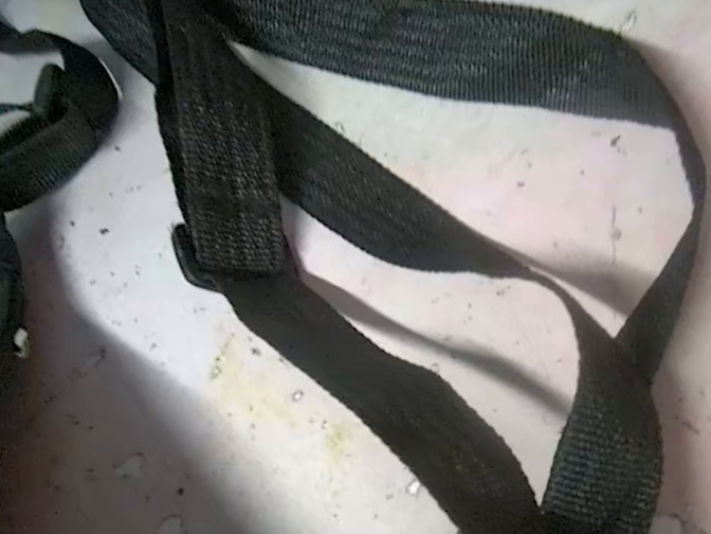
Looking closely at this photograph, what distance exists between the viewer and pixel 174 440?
0.687 feet

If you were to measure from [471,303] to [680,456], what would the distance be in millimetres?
66

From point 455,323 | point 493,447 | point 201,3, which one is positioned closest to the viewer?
point 493,447

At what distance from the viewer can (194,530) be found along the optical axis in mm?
194

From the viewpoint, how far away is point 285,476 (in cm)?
18.9

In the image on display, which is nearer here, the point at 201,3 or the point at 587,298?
the point at 587,298

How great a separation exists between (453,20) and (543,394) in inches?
4.26

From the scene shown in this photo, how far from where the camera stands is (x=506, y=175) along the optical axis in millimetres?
203

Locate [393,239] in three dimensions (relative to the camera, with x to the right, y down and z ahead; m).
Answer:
(0.012, -0.006, 0.204)

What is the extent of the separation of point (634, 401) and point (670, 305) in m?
0.03

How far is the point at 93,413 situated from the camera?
0.741 feet

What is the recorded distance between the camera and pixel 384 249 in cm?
20.4

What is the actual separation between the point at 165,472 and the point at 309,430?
0.146 feet

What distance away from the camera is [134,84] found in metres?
0.28

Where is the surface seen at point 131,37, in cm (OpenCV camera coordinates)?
(-6.9, -6.6, 27.5)

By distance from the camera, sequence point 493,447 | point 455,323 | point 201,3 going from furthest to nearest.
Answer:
point 201,3, point 455,323, point 493,447

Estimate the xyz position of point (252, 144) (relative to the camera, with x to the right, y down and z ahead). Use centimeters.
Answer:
(-2.6, -2.9, 22.2)

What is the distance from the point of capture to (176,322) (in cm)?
22.7

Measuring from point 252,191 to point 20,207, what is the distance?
94mm

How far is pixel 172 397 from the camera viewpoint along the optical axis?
0.709 feet

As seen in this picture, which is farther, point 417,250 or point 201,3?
point 201,3

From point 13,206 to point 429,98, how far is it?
14.1cm
